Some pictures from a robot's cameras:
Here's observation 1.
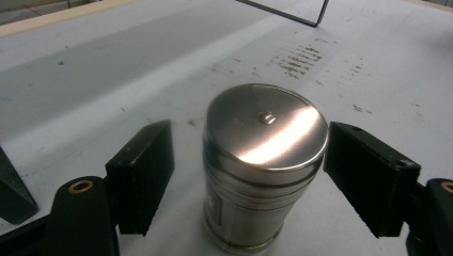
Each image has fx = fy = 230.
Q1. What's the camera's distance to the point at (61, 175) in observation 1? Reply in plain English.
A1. The point at (61, 175) in observation 1 has a depth from the camera of 14.4 cm.

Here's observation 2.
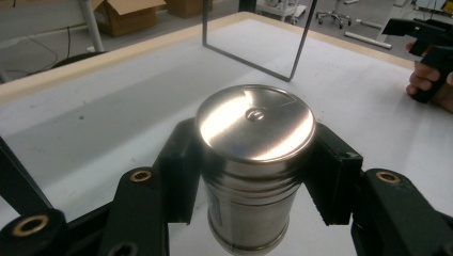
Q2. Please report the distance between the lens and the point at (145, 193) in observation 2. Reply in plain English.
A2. Relative to the camera, the point at (145, 193) in observation 2 sits at a depth of 6.2 cm.

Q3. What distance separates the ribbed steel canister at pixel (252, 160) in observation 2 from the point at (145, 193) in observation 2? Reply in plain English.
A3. The segment joining the ribbed steel canister at pixel (252, 160) in observation 2 and the point at (145, 193) in observation 2 has a length of 3.0 cm.

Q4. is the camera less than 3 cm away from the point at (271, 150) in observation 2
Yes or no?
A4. no

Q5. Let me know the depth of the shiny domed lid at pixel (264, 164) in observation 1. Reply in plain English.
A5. The shiny domed lid at pixel (264, 164) in observation 1 appears at a camera distance of 6.4 cm.

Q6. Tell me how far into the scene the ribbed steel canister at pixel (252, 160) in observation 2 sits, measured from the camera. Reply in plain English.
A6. The picture puts the ribbed steel canister at pixel (252, 160) in observation 2 at a depth of 5.9 cm.

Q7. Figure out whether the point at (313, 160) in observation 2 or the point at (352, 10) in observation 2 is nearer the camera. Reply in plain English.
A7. Out of the point at (352, 10) in observation 2 and the point at (313, 160) in observation 2, closest to the camera is the point at (313, 160) in observation 2.

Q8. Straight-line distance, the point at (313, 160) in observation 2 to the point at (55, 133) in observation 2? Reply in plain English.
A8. Between the point at (313, 160) in observation 2 and the point at (55, 133) in observation 2, the distance is 28.5 cm.

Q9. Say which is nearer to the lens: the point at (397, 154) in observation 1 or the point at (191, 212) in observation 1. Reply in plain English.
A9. When the point at (397, 154) in observation 1 and the point at (191, 212) in observation 1 are compared by distance to the camera, the closer is the point at (397, 154) in observation 1.

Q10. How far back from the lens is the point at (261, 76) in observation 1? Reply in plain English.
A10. The distance from the camera to the point at (261, 76) in observation 1 is 23.0 cm.

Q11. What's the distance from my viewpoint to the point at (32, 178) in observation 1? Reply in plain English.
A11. The estimated depth of the point at (32, 178) in observation 1 from the camera is 14.1 cm.

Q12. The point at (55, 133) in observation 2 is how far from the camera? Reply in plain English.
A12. From where the picture was taken, the point at (55, 133) in observation 2 is about 25.9 cm away.

